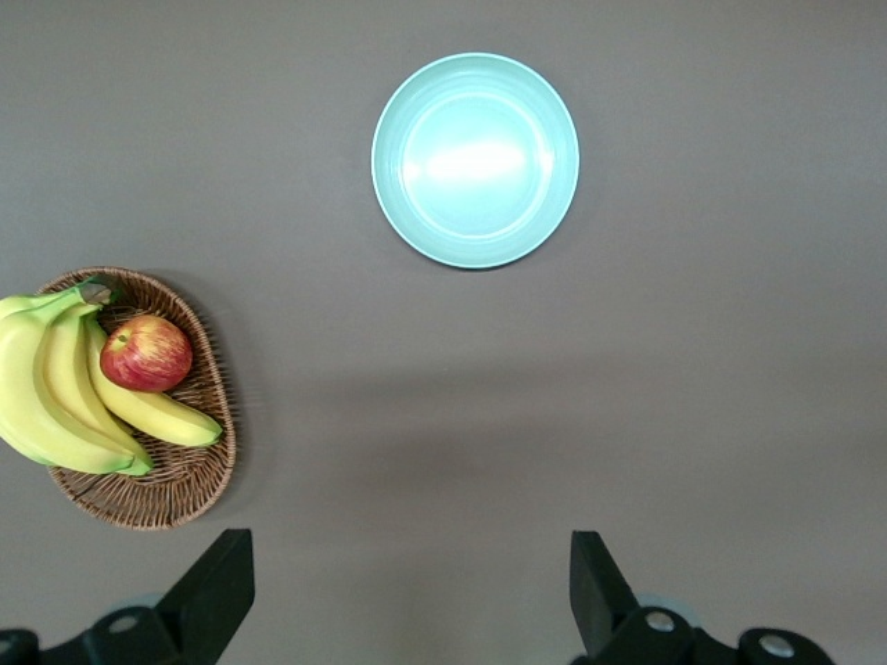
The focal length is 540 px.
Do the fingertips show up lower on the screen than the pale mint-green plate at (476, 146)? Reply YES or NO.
YES.
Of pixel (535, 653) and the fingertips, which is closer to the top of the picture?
The fingertips.
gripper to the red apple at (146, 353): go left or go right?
Left.
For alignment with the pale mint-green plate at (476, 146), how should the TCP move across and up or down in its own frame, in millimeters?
Right: 37 mm, then up: 218 mm.
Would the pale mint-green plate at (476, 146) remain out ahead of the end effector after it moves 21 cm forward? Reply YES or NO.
YES.
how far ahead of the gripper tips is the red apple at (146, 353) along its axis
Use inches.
13.1 in.
